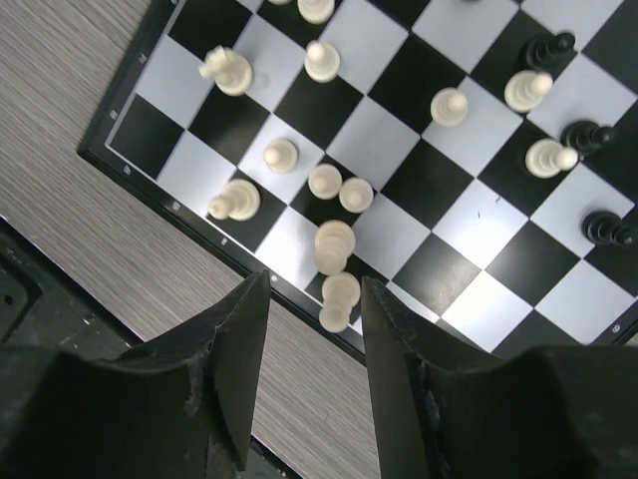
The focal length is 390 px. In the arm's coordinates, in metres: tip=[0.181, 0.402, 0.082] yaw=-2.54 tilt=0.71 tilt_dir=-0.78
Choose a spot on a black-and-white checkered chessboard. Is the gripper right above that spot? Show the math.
Black-and-white checkered chessboard: pixel (477, 243)
Where the gripper would land: (324, 268)
Offset right in the image: about 0.070 m
Offset up in the image: about 0.010 m
Image right, in the arm's axes = (cos(yaw), sin(yaw)) = (cos(-2.54), sin(-2.54)) = (-0.824, -0.566)
Image up, in the arm's axes = (-sin(yaw), cos(yaw)) = (0.566, -0.824)
Move = offset right * image right + offset up * image up = 0.070 * (-0.824, -0.566) + 0.010 * (0.566, -0.824) = (-0.052, -0.048) m
New position = tip + move = (0.181, 0.402) + (-0.052, -0.048) = (0.129, 0.354) m
Distance to move = sqrt((-0.052)^2 + (-0.048)^2) = 0.071 m
Lined up (within 0.02 m)? 0.071 >= 0.02, so no
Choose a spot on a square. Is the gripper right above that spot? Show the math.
Square: pixel (373, 142)
Where the gripper would land: (324, 268)
Offset right in the image: about 0.020 m
Offset up in the image: about 0.056 m
Image right, in the arm's axes = (cos(yaw), sin(yaw)) = (cos(-2.54), sin(-2.54)) = (-0.824, -0.566)
Image up, in the arm's axes = (-sin(yaw), cos(yaw)) = (0.566, -0.824)
Move = offset right * image right + offset up * image up = 0.020 * (-0.824, -0.566) + 0.056 * (0.566, -0.824) = (0.015, -0.057) m
New position = tip + move = (0.181, 0.402) + (0.015, -0.057) = (0.196, 0.345) m
Distance to move = sqrt(0.015^2 + (-0.057)^2) = 0.059 m
Lined up (within 0.02 m)? 0.059 >= 0.02, so no
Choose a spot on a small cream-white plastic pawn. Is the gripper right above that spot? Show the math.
Small cream-white plastic pawn: pixel (322, 62)
Where the gripper would land: (324, 268)
Offset right in the image: about -0.001 m
Offset up in the image: about 0.088 m
Image right, in the arm's axes = (cos(yaw), sin(yaw)) = (cos(-2.54), sin(-2.54)) = (-0.824, -0.566)
Image up, in the arm's axes = (-sin(yaw), cos(yaw)) = (0.566, -0.824)
Move = offset right * image right + offset up * image up = -0.001 * (-0.824, -0.566) + 0.088 * (0.566, -0.824) = (0.051, -0.072) m
New position = tip + move = (0.181, 0.402) + (0.051, -0.072) = (0.232, 0.330) m
Distance to move = sqrt(0.051^2 + (-0.072)^2) = 0.088 m
Lined up (within 0.02 m)? 0.088 >= 0.02, so no
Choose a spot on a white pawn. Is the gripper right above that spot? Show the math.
White pawn: pixel (548, 159)
Where the gripper would land: (324, 268)
Offset right in the image: about 0.094 m
Offset up in the image: about 0.049 m
Image right, in the arm's axes = (cos(yaw), sin(yaw)) = (cos(-2.54), sin(-2.54)) = (-0.824, -0.566)
Image up, in the arm's axes = (-sin(yaw), cos(yaw)) = (0.566, -0.824)
Move = offset right * image right + offset up * image up = 0.094 * (-0.824, -0.566) + 0.049 * (0.566, -0.824) = (-0.050, -0.094) m
New position = tip + move = (0.181, 0.402) + (-0.050, -0.094) = (0.131, 0.308) m
Distance to move = sqrt((-0.050)^2 + (-0.094)^2) = 0.106 m
Lined up (within 0.02 m)? 0.106 >= 0.02, so no
